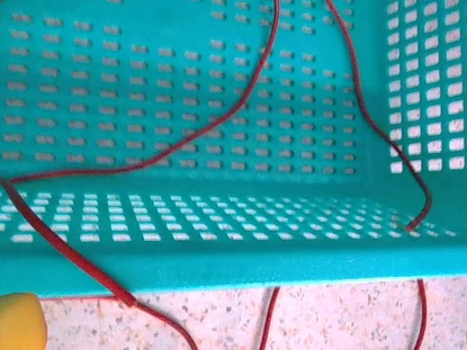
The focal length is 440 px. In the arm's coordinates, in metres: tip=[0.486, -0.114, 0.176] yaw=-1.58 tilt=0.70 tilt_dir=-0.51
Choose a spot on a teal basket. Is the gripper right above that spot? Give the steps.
Teal basket: at (132, 41)
Where the gripper would land: (195, 285)
Offset right in the picture ≈ -0.013 m
Offset up in the picture ≈ 0.120 m
Picture right, in the arm's axes = (cos(yaw), sin(yaw)) = (cos(-1.58), sin(-1.58)) = (-0.009, -1.000)
Picture up, in the arm's axes = (-sin(yaw), cos(yaw)) = (1.000, -0.009)
Move = offset right × picture right + offset up × picture up = -0.013 × (-0.009, -1.000) + 0.120 × (1.000, -0.009) = (0.120, 0.012) m
Target = tip + move = (0.486, -0.114) + (0.120, 0.012) = (0.606, -0.102) m
Distance to move = √(0.120² + 0.012²) = 0.121 m
Lined up (within 0.02 m)? 0.121 ≥ 0.02, so no
